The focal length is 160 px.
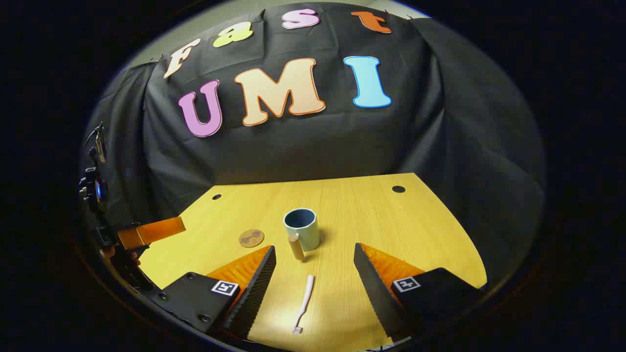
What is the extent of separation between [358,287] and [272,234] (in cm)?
28.7

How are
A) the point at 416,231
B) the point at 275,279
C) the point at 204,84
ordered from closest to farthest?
the point at 275,279 < the point at 416,231 < the point at 204,84

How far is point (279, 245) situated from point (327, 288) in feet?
0.619

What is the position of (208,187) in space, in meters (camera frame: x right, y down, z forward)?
(-0.575, 0.047, 0.717)

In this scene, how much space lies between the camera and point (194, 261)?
0.997ft

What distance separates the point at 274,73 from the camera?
0.499m

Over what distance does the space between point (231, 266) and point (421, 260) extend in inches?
14.40

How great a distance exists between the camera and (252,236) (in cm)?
41.4

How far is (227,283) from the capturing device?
0.207 ft

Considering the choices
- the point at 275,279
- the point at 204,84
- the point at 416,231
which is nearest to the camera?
the point at 275,279

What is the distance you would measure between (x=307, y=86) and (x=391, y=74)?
0.376m

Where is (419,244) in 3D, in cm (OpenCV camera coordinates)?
(26.0, 17.8, 28.6)

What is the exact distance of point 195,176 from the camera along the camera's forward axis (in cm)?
65.1

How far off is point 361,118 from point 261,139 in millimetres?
442

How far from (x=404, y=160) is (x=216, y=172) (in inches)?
37.28

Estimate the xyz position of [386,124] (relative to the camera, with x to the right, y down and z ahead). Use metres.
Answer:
(0.312, -0.270, 0.576)

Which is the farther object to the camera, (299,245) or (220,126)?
(220,126)

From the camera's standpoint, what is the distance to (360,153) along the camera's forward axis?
0.653 metres

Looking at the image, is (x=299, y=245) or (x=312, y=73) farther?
(x=312, y=73)

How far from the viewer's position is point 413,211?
399 mm

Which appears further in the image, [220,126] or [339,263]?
[220,126]

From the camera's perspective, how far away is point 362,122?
1.929 feet

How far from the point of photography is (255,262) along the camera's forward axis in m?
0.104
